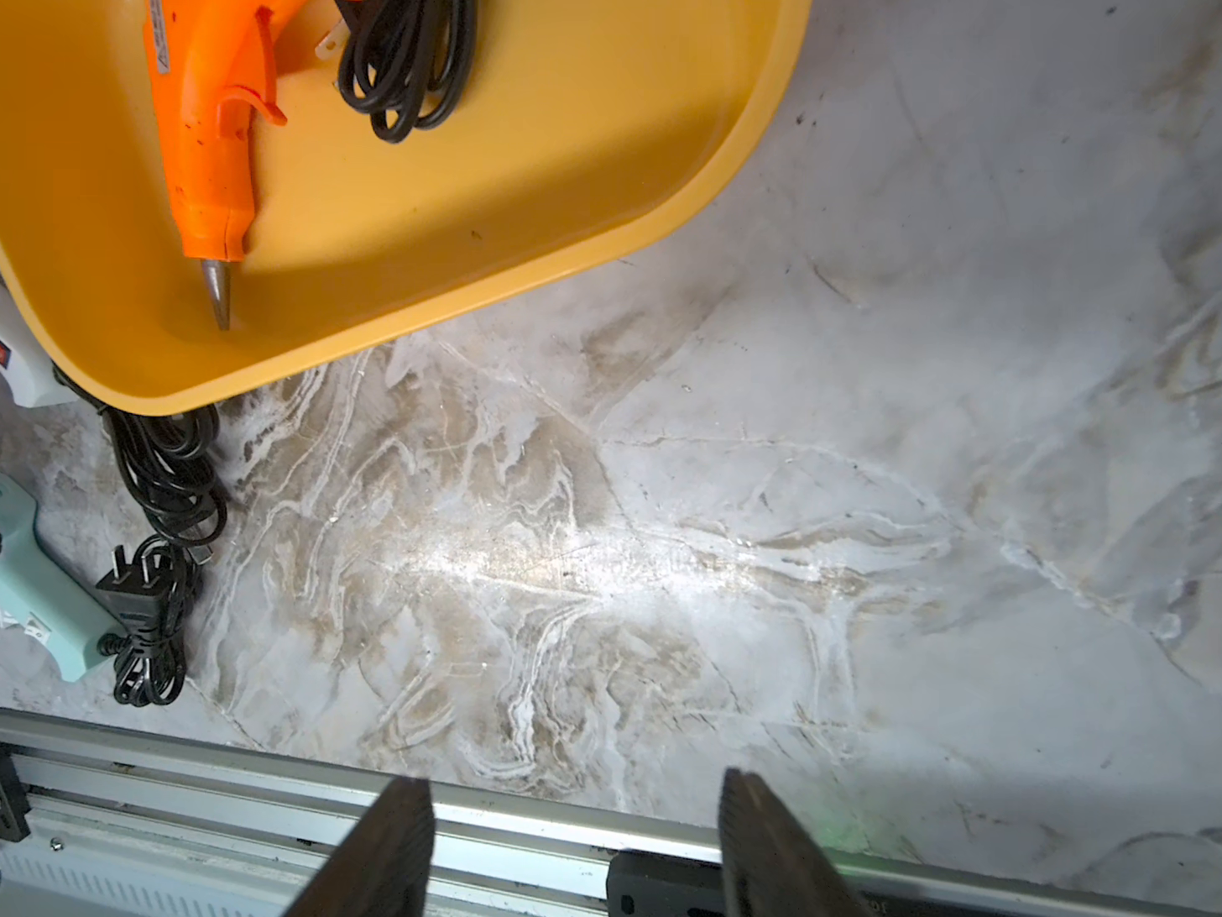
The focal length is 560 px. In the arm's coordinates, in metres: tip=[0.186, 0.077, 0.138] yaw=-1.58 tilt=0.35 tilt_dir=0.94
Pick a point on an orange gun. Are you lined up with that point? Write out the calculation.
Orange gun: pixel (212, 25)
Spot straight below the gripper: (677, 537)
Offset right in the picture ≈ -0.142 m
Offset up in the picture ≈ 0.153 m
Picture right, in the arm's axes = (cos(yaw), sin(yaw)) = (cos(-1.58), sin(-1.58)) = (-0.009, -1.000)
Picture up, in the arm's axes = (-sin(yaw), cos(yaw)) = (1.000, -0.009)
Move = offset right × picture right + offset up × picture up = -0.142 × (-0.009, -1.000) + 0.153 × (1.000, -0.009) = (0.154, 0.141) m
New position = tip + move = (0.186, 0.077) + (0.154, 0.141) = (0.340, 0.218) m
Length of the move = √(0.154² + 0.141²) = 0.209 m
Lined up (within 0.02 m)? 0.209 ≥ 0.02, so no
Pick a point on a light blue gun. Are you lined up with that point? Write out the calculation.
Light blue gun: pixel (44, 602)
Spot straight below the gripper: (677, 537)
Offset right in the picture ≈ -0.321 m
Offset up in the picture ≈ -0.062 m
Picture right, in the arm's axes = (cos(yaw), sin(yaw)) = (cos(-1.58), sin(-1.58)) = (-0.009, -1.000)
Picture up, in the arm's axes = (-sin(yaw), cos(yaw)) = (1.000, -0.009)
Move = offset right × picture right + offset up × picture up = -0.321 × (-0.009, -1.000) + (-0.062) × (1.000, -0.009) = (-0.059, 0.322) m
New position = tip + move = (0.186, 0.077) + (-0.059, 0.322) = (0.127, 0.399) m
Length of the move = √((-0.059)² + 0.322²) = 0.327 m
Lined up (within 0.02 m)? 0.327 ≥ 0.02, so no
